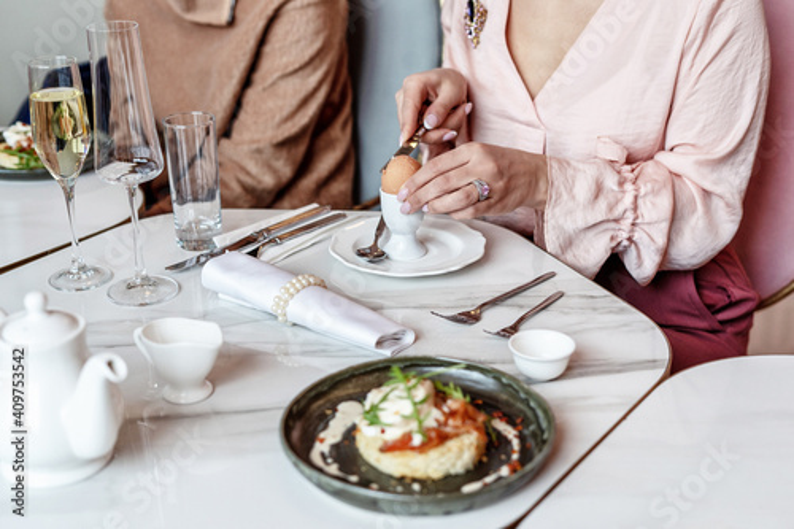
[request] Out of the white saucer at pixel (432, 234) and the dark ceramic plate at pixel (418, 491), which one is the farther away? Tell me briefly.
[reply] The white saucer is deeper.
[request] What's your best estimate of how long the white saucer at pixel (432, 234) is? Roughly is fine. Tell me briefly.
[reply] It's 0.15 m long.
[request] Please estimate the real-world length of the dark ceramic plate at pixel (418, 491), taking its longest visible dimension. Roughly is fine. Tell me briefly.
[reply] 0.20 m or so.
